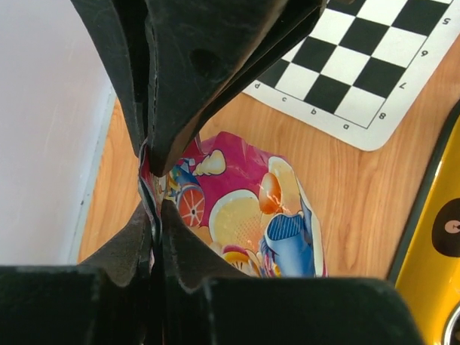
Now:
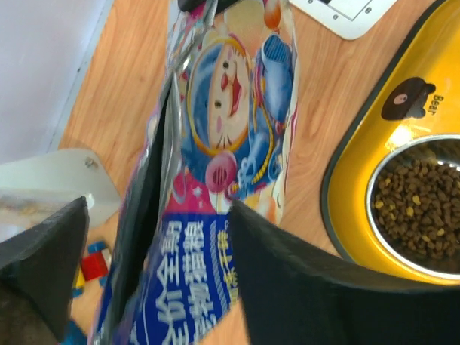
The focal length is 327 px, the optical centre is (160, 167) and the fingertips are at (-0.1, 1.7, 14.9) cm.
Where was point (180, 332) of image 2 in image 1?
out of view
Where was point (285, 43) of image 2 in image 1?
[293, 214]
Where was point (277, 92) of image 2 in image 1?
[294, 262]
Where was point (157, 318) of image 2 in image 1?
out of view
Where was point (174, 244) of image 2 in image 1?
out of view
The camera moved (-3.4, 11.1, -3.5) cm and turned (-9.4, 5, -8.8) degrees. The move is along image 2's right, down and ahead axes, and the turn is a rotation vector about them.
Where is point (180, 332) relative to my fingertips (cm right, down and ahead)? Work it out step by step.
Match in image 1: out of view, so can't triangulate
Estimated depth ~ 20.0 cm
Right of the camera = (x - centre x) * depth / focal length = (180 - 160) * 20.0 / 327 = 1.2 cm
Down from the camera = (y - centre y) * depth / focal length = (332 - 167) * 20.0 / 327 = 10.1 cm
From the fingertips = (right, down, depth) - fingertips = (1.2, 10.1, 20.0) - (-0.1, 1.7, 14.9) = (1.3, 8.4, 5.1) cm
If I closed now, would that point be between the fingertips? no
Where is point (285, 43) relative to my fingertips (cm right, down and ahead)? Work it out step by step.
Match in image 1: (293, 214)
Lens distortion: small
Corrected for the turn = (293, 214) rotated by (9.4, -5, 8.8) degrees = (255, 176)
Parallax in y = 176 - 43 = 133 px
Pixels from centre = 176 - 167 = 9 px
Depth = (focal length * move down - pixels from centre * move ahead) / parallax = (327 * 11.1 - 9 * (-3.5)) / 133 = (3629.7 - (-31.5)) / 133 = 3661.2 / 133 = 27.5 cm
Right of the camera = (x - centre x) * depth / focal length = (285 - 160) * 27.5 / 327 = 10.5 cm
Down from the camera = (y - centre y) * depth / focal length = (43 - 167) * 27.5 / 327 = -10.4 cm
From the fingertips = (right, down, depth) - fingertips = (10.5, -10.4, 27.5) - (-0.1, 1.7, 14.9) = (10.6, -12.1, 12.6) cm
If I closed now, would that point be between the fingertips? no
